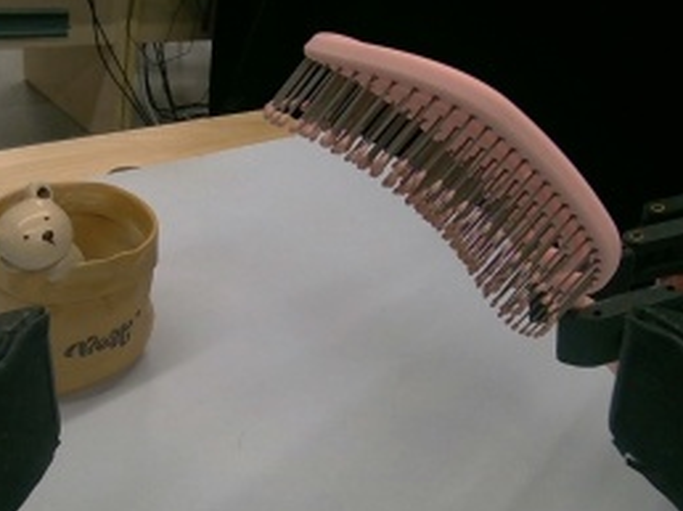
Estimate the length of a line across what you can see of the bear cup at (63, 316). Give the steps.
Actual size ~ 10.0 cm
Opposite edges: (61, 393), (67, 184)
Size in pixels = sqrt((67 - 61)**2 + (393 - 184)**2) = 209 px
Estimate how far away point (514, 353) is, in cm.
37.8
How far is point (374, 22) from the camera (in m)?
1.31
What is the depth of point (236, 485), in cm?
25.9
